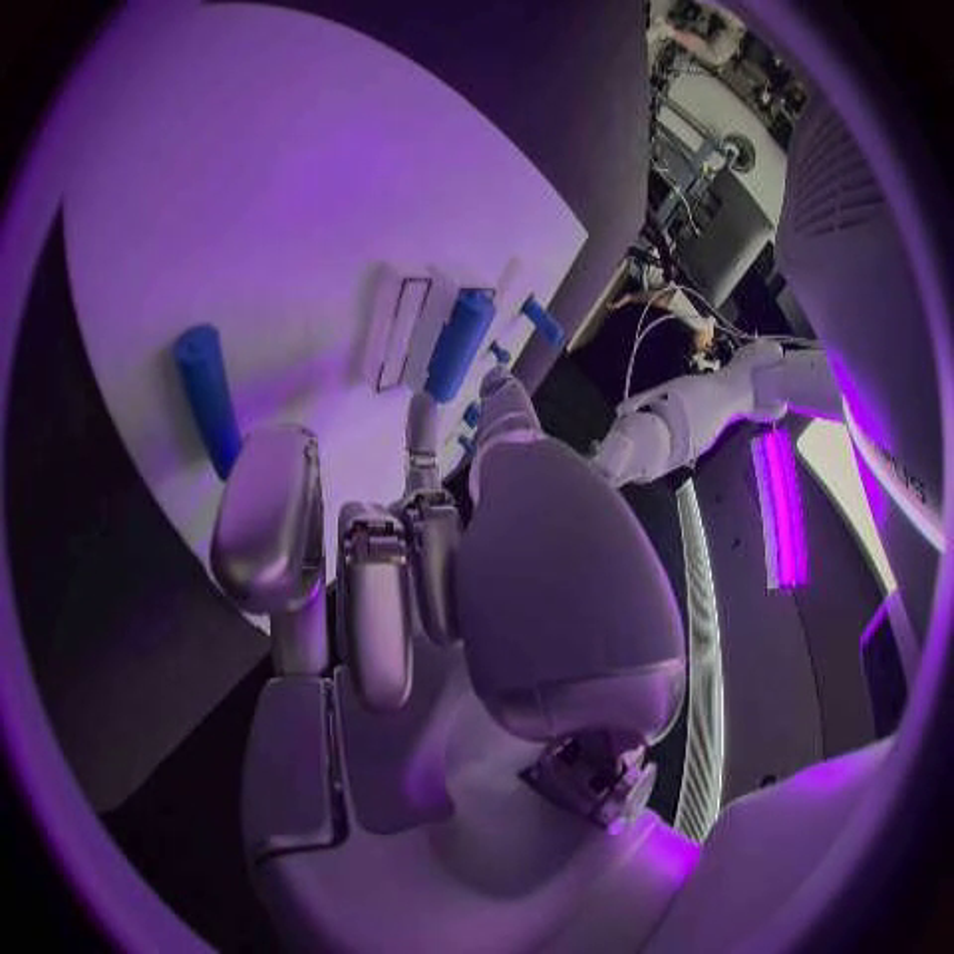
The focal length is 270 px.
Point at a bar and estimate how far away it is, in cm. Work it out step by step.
Pixel: (458, 344)
Opposite edges: (440, 336), (476, 353)
Size in pixels = sqrt((476 - 440)**2 + (353 - 336)**2) = 40 px
Real size ~ 2.2 cm
Distance from the camera = focal length * real size / size in pixels = 270 * 2.2 / 40 = 14.8 cm
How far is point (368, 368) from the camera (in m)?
0.133
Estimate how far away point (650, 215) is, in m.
0.514
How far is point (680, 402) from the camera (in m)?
0.329
